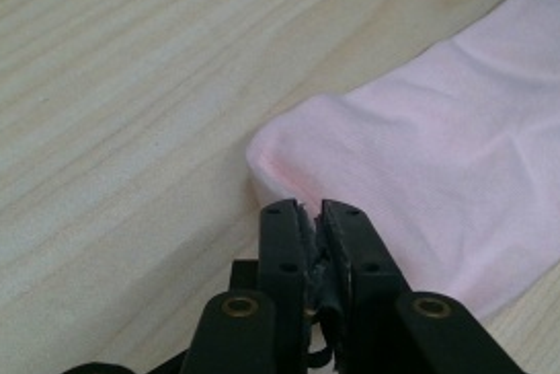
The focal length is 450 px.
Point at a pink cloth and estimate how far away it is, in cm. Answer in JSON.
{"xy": [507, 140], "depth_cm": 13.7}
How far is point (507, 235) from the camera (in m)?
0.137
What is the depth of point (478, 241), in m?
0.134
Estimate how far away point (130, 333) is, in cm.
11.2
